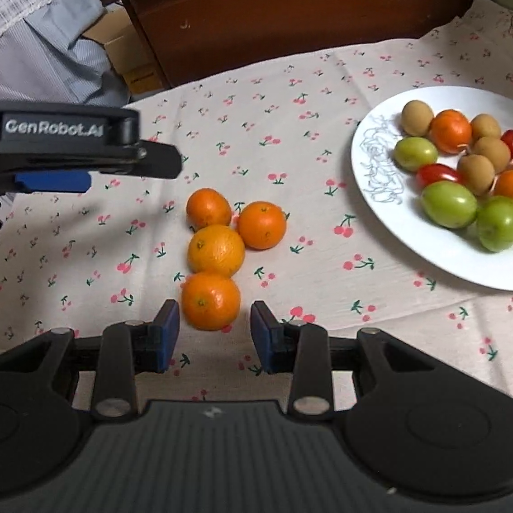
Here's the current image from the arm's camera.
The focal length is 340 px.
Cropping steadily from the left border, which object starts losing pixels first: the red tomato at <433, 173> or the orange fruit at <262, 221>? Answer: The orange fruit.
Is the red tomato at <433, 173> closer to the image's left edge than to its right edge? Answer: No.
